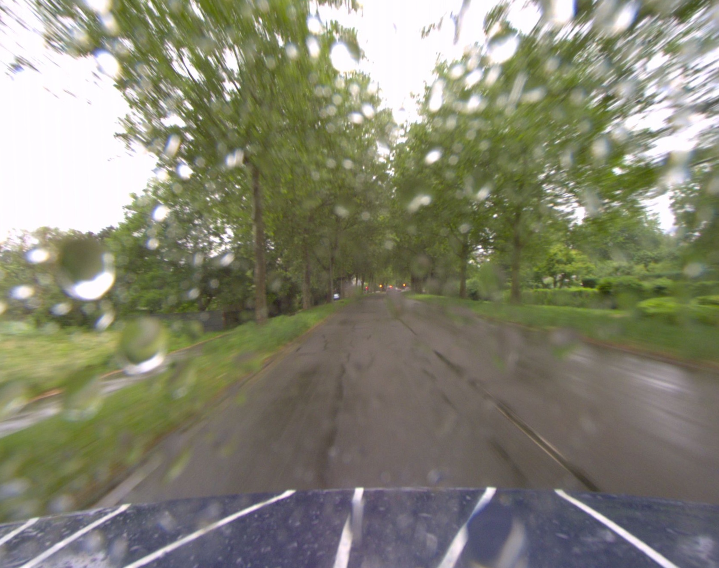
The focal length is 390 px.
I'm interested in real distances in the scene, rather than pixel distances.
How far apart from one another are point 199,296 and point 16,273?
45.8 m

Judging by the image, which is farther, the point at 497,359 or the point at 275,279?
the point at 275,279

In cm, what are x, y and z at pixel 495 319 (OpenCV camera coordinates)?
(580, 154, 1658)

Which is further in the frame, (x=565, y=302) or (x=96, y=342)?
(x=565, y=302)

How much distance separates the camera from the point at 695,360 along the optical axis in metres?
6.51

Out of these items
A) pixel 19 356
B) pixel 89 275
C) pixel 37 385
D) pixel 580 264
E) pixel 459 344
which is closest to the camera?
pixel 459 344

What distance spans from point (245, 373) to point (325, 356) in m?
2.54

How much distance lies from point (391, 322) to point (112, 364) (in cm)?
1155

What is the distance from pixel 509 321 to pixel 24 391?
1614 cm

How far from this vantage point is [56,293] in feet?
92.0

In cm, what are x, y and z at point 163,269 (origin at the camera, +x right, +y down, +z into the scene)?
(-1388, -99, 2762)

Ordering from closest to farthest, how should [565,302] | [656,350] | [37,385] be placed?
[656,350]
[37,385]
[565,302]

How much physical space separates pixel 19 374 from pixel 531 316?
16.1 metres

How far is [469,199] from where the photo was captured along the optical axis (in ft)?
87.9

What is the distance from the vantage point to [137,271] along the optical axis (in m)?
31.4

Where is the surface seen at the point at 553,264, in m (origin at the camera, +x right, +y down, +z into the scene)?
(23.02, -2.17, 46.22)

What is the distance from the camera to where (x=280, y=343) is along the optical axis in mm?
9805

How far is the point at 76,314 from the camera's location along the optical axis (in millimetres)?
28176

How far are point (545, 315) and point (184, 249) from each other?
2618 cm

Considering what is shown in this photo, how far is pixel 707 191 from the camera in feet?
52.4

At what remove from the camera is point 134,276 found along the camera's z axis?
32.0m

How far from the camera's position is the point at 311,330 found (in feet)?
51.4
